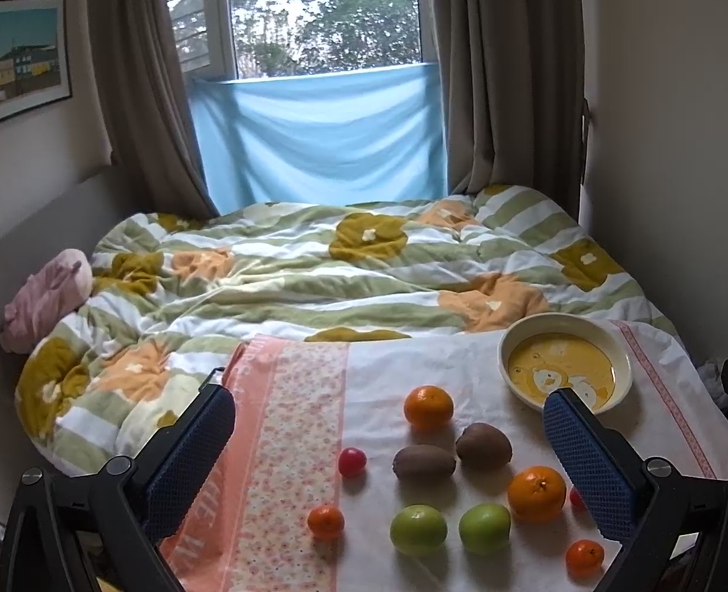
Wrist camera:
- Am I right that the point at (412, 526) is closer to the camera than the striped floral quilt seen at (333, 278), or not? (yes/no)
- yes
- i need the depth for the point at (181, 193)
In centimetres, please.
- 147.5 centimetres
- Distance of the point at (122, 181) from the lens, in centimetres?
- 136.3 centimetres
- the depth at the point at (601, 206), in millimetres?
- 1211 millimetres
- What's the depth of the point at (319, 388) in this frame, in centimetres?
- 48.8 centimetres
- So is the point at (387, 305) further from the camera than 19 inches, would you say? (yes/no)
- yes
